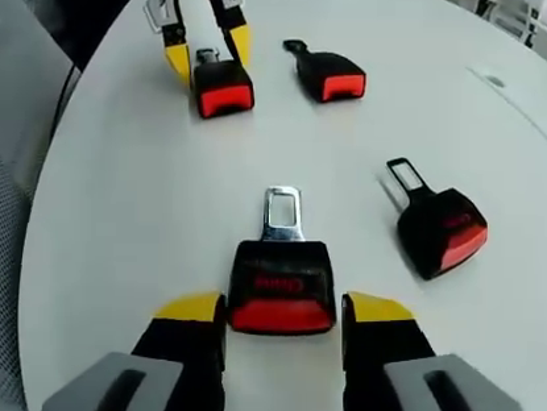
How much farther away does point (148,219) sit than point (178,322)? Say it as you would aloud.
Nine centimetres

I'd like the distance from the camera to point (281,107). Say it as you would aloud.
Twenty-five centimetres

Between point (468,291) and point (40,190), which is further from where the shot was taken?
Point (40,190)

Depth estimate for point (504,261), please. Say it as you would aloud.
Fifteen centimetres

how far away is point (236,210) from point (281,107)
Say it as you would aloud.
Twelve centimetres

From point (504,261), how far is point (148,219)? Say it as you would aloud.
Twenty-six centimetres

